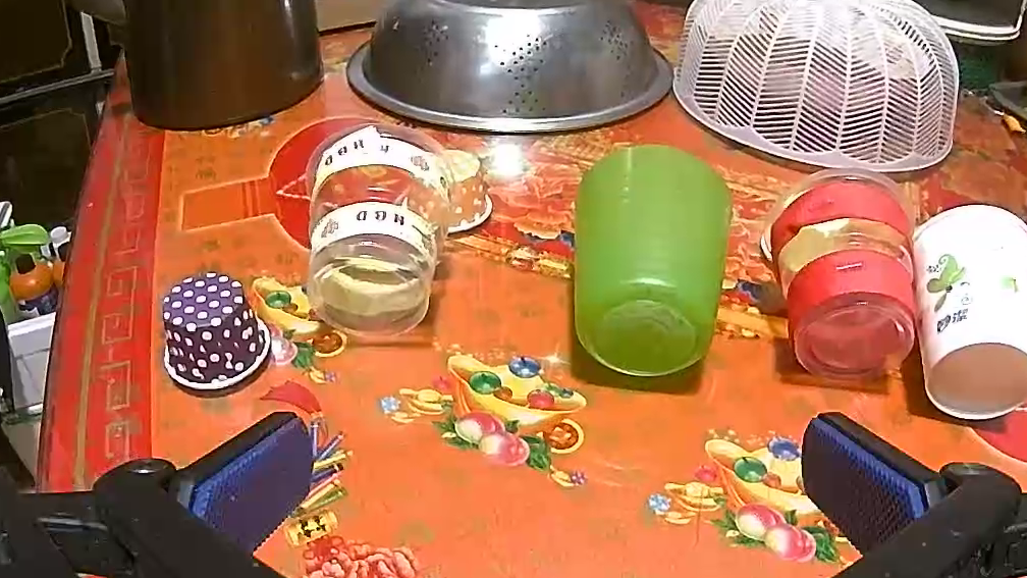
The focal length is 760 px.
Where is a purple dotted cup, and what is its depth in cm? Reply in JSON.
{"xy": [212, 329], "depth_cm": 27.8}
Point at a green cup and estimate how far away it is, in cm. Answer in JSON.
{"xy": [650, 258], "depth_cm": 28.6}
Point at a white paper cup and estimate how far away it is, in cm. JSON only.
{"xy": [976, 309], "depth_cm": 27.4}
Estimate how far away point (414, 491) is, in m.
0.259
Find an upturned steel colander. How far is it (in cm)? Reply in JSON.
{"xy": [510, 49], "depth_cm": 49.3}
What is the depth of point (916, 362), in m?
0.327
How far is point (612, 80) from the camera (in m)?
0.518
